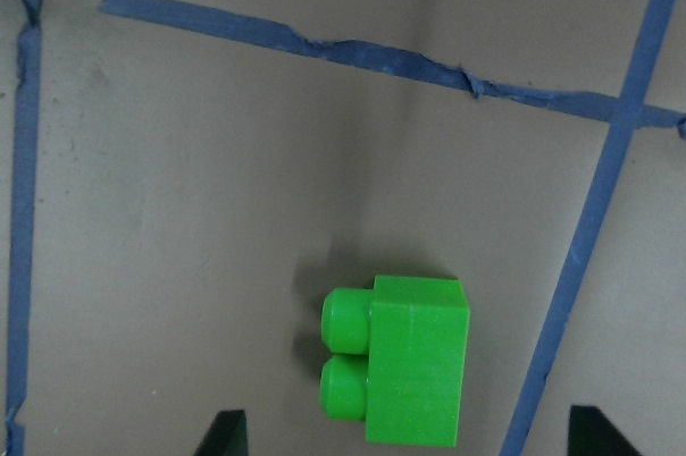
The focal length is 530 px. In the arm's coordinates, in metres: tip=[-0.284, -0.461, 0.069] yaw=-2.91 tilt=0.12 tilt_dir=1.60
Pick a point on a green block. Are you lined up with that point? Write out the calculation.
Green block: pixel (403, 374)
Spot straight below the gripper: (400, 358)
Gap right in the image: about 0.002 m
Gap up in the image: about -0.007 m
Image right, in the arm's axes = (cos(yaw), sin(yaw)) = (cos(-2.91), sin(-2.91)) = (-0.973, -0.230)
Image up, in the arm's axes = (-sin(yaw), cos(yaw)) = (0.230, -0.973)
Move = gap right * image right + gap up * image up = 0.002 * (-0.973, -0.230) + (-0.007) * (0.230, -0.973) = (-0.004, 0.006) m
Target = tip + move = (-0.284, -0.461) + (-0.004, 0.006) = (-0.288, -0.455) m
Length of the move = sqrt((-0.004)^2 + 0.006^2) = 0.007 m
Lined up (within 0.02 m)? 0.007 < 0.02, so yes
